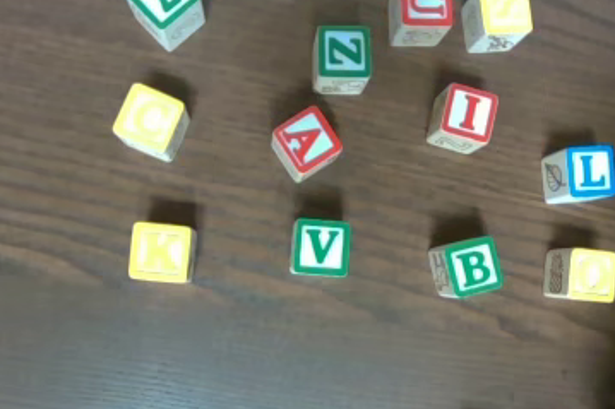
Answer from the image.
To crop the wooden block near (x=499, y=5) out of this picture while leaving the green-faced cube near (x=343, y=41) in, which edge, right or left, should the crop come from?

Right.

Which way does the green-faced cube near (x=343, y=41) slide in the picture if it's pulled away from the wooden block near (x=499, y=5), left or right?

Left.

